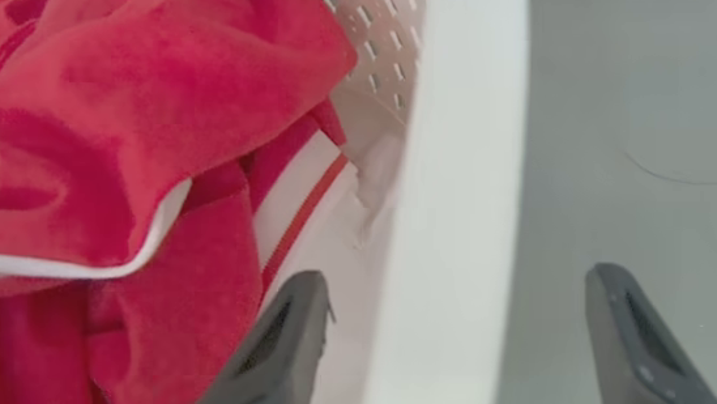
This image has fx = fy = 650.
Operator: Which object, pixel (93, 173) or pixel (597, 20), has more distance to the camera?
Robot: pixel (597, 20)
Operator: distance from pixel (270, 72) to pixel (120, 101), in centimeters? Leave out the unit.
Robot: 3.2
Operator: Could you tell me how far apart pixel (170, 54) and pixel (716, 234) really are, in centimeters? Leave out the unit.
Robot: 16.4
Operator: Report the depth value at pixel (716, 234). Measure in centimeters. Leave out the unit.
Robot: 18.8
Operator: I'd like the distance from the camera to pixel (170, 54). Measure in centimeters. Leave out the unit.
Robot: 14.2
